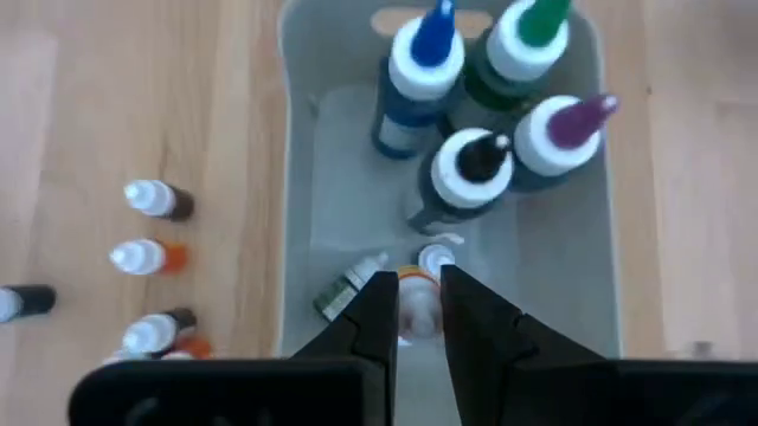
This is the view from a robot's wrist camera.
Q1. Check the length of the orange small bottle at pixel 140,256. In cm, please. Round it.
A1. Estimated 4cm.

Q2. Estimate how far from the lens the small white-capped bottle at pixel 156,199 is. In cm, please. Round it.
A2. Roughly 19cm.

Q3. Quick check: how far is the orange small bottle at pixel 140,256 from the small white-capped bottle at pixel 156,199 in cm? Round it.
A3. I'd say 3cm.

